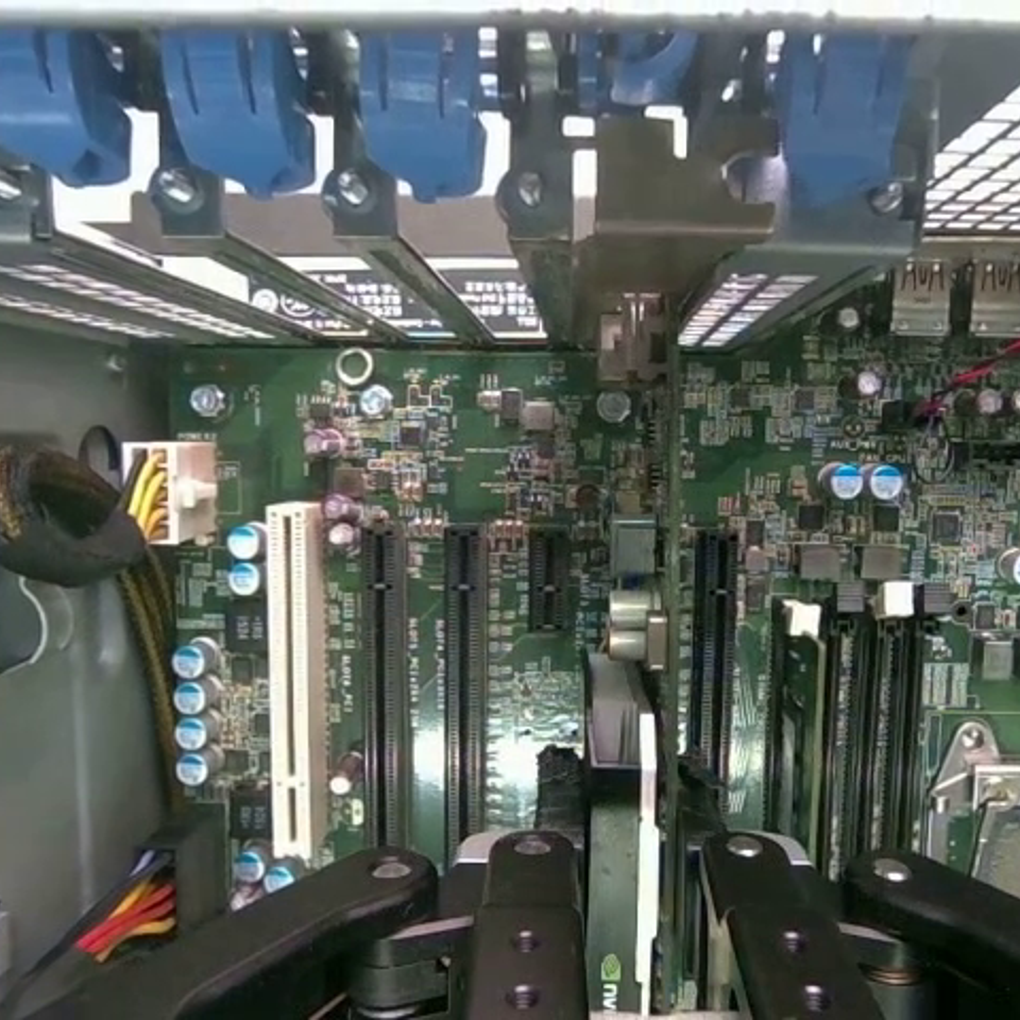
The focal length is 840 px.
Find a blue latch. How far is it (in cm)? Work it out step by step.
Pixel: (245, 105)
Edges: (174, 123), (301, 95)
Span in the image = √((301 − 174)² + (123 − 95)²) = 130 px
Real span ≈ 1.3 cm
Distance from the camera = focal length × real span ÷ span in the image = 840 × 1.3 ÷ 130 = 8.4 cm
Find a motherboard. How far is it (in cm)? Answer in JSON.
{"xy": [477, 423], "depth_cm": 20.7}
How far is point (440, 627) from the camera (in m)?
0.21
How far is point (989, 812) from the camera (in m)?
0.21
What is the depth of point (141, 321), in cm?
16.4
